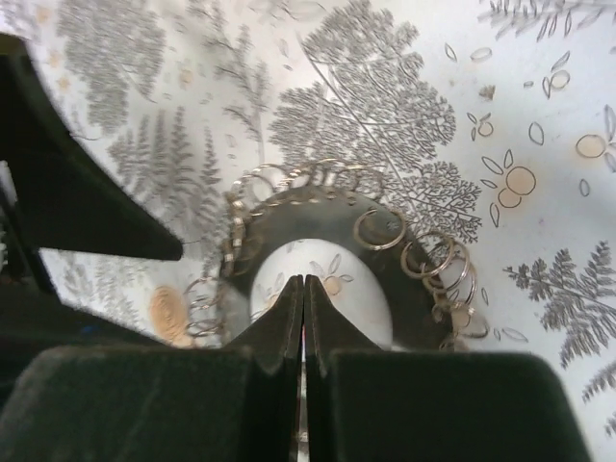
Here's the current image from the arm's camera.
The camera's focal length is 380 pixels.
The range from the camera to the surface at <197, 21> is 9.2 inches.
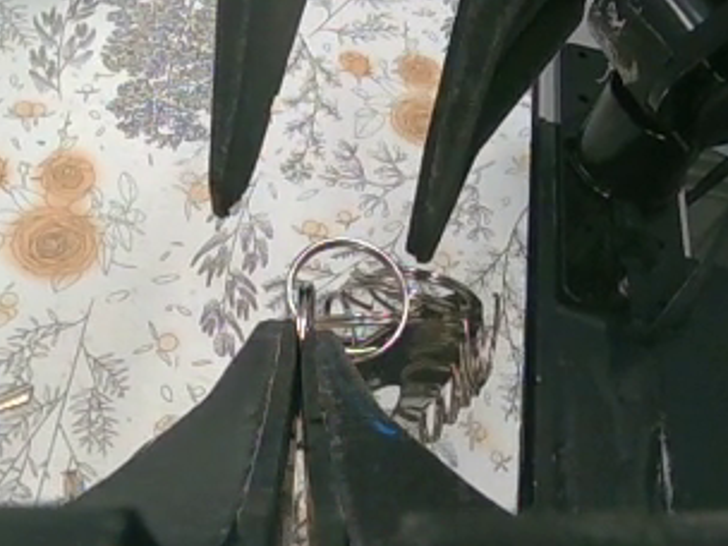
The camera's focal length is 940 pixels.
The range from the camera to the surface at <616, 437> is 17.9 inches.
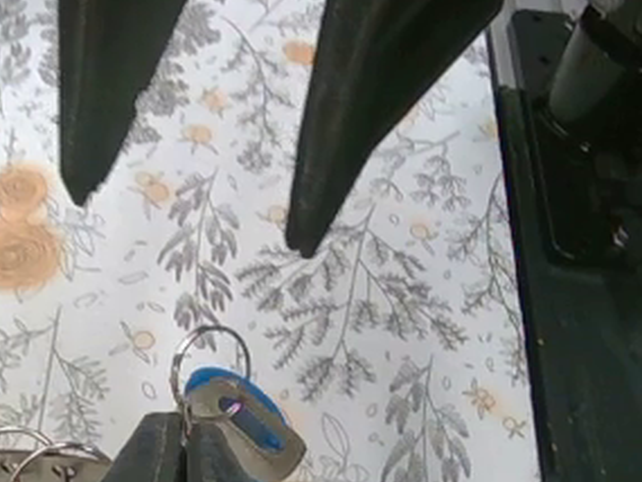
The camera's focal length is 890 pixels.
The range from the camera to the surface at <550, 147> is 19.3 inches.
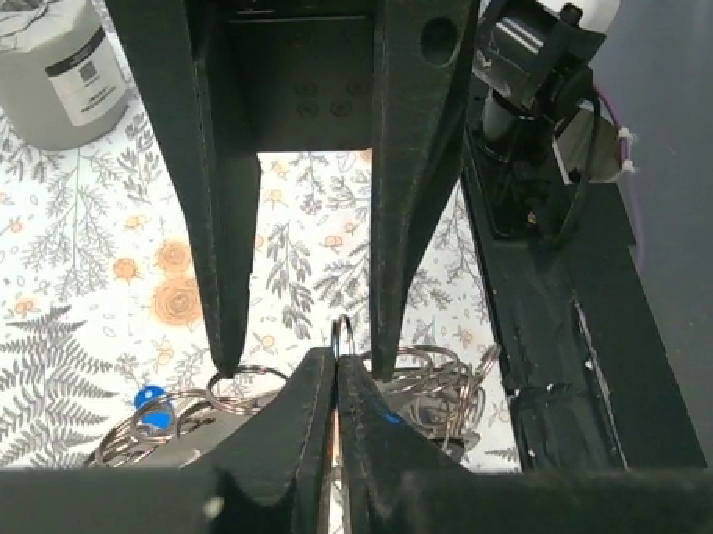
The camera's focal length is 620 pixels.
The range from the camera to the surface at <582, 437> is 16.6 inches.
